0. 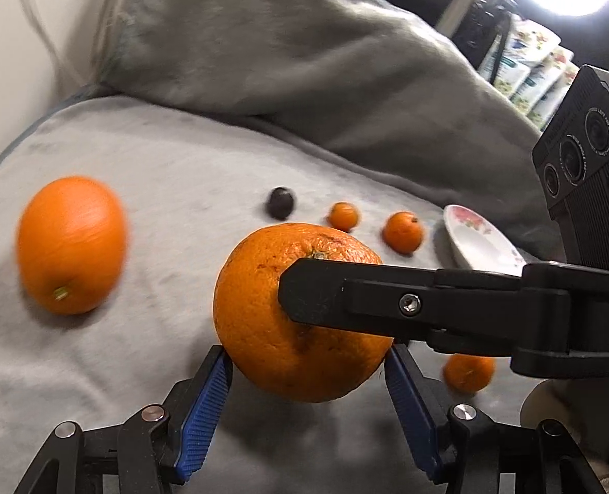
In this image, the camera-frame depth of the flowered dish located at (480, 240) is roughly 0.39 metres.
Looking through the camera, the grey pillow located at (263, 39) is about 0.28 metres away.
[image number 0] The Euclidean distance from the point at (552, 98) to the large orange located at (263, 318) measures 0.74 metres.
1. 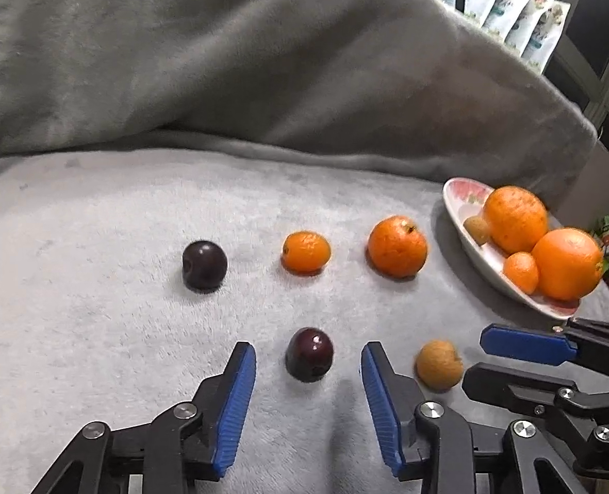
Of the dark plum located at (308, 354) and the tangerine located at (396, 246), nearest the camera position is the dark plum.
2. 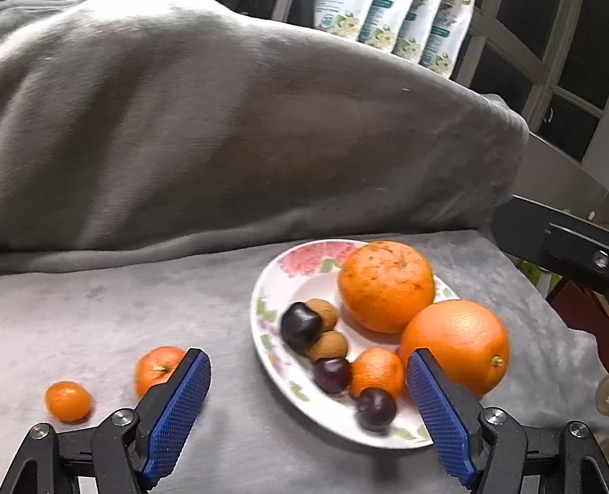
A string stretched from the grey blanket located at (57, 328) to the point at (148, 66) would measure 0.19 metres.
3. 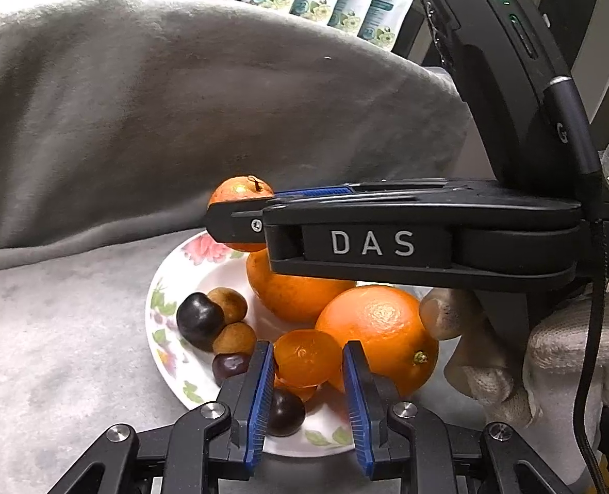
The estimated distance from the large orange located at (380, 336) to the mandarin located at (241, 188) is 0.10 metres.
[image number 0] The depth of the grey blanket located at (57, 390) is 0.10 metres.
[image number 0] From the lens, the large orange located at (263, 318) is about 0.10 metres away.
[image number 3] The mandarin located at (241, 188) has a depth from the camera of 0.16 metres.
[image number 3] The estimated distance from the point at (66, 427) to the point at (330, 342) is 0.15 metres.
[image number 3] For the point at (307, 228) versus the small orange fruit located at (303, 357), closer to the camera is the point at (307, 228).
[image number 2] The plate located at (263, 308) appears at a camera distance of 0.20 metres.
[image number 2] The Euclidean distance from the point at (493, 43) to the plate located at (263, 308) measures 1.61 metres.
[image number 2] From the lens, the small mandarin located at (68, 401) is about 0.12 metres away.
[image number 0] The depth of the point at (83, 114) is 0.24 metres.
